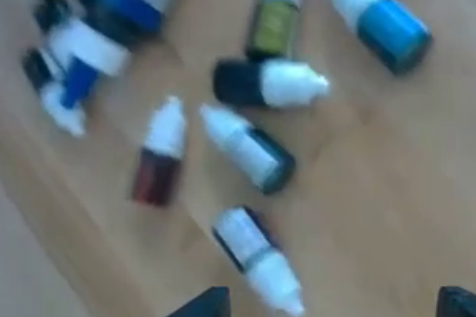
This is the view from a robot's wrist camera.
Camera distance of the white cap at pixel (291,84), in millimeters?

190 mm

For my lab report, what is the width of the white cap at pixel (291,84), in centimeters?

1.6 cm

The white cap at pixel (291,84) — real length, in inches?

1.0 in

